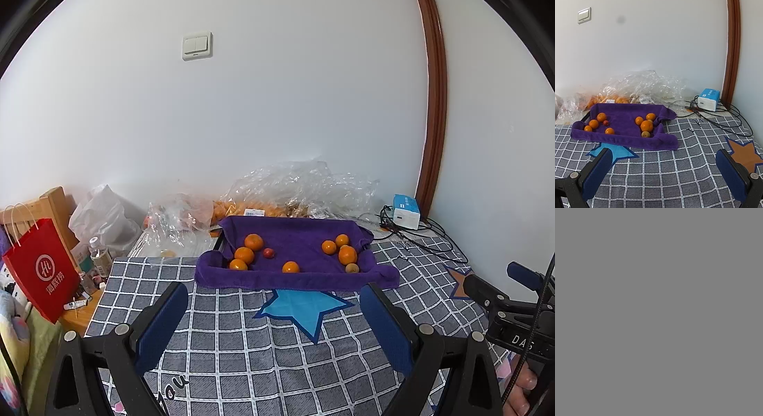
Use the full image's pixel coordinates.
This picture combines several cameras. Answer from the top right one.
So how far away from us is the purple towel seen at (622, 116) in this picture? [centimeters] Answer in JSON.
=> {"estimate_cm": 49.4}
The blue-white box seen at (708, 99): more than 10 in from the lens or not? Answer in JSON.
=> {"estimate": true}
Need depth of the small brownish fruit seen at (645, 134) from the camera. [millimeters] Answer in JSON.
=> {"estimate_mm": 368}
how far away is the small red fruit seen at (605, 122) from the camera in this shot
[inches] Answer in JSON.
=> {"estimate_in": 17.0}
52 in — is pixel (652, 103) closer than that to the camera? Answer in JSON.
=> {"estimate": true}
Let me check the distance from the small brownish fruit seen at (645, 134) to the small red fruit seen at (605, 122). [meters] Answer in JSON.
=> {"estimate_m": 0.175}
